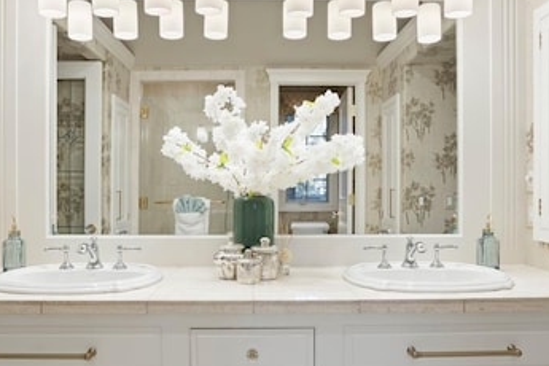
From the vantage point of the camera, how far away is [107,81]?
7.75 feet

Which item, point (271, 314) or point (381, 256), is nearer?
point (271, 314)

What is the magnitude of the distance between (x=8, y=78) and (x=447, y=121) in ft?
6.28

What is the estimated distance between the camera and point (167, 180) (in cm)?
234

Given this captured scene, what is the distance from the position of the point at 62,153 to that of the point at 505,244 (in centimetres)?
197

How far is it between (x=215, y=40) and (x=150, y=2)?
12.7 inches

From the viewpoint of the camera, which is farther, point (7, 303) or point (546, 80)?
point (546, 80)

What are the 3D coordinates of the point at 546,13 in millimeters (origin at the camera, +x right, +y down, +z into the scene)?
(1087, -676, 2200)

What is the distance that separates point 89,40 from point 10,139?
547 mm

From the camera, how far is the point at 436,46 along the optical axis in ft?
7.86

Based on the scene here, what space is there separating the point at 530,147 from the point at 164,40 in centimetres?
165

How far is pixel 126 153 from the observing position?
7.66 feet

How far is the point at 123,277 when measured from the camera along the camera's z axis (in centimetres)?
206

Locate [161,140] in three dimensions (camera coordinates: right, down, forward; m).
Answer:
(-0.49, -0.18, 2.33)

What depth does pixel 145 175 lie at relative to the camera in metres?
2.34

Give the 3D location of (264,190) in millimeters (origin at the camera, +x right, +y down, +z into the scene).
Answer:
(-39, 30, 2140)

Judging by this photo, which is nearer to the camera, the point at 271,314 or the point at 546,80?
the point at 271,314

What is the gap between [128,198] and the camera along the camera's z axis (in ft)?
7.67

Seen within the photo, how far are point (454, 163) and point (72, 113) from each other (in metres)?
1.69

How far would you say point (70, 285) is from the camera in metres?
1.73

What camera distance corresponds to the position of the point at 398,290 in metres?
1.79
